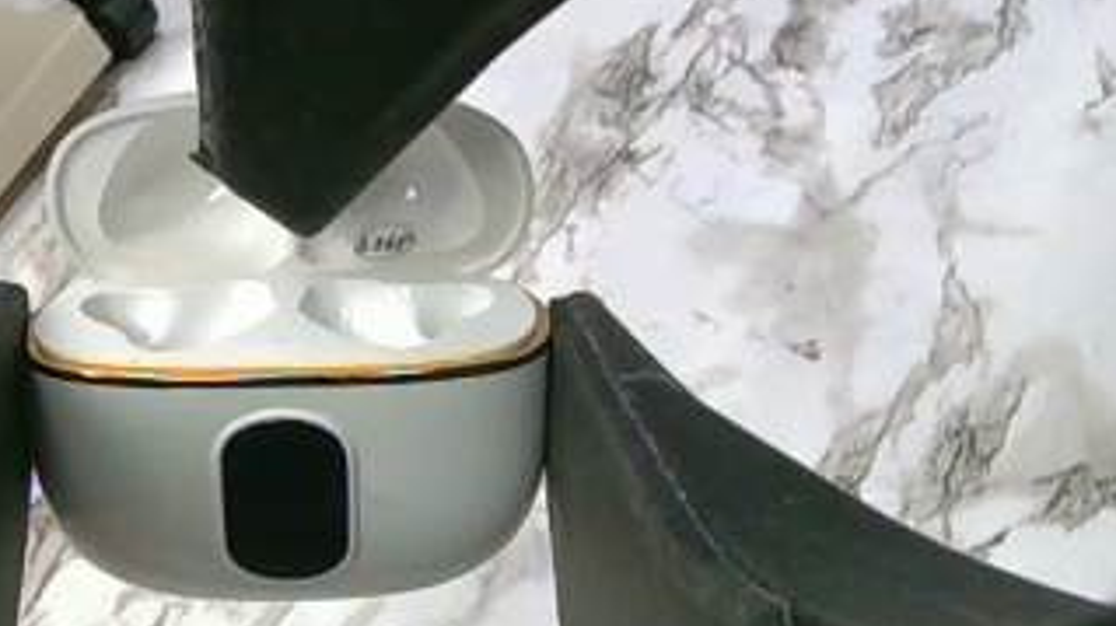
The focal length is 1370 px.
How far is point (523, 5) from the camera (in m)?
0.124
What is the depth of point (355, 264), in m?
0.152
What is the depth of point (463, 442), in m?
0.132
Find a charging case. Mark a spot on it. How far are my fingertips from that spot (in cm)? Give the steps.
Where the fingertips would meet: pixel (300, 329), depth ≈ 14.9 cm
Charging case: pixel (285, 480), depth ≈ 13.1 cm
Ahead = object depth - fingertip depth = 13.1 - 14.9 = -1.8 cm
Right of the fingertips ≈ -0.1 cm
Down from the fingertips ≈ 1.2 cm
Total distance = sqrt(ahead^2 + right^2 + down^2) = sqrt((-1.8)^2 + (-0.1)^2 + 1.2^2) = 2.2 cm
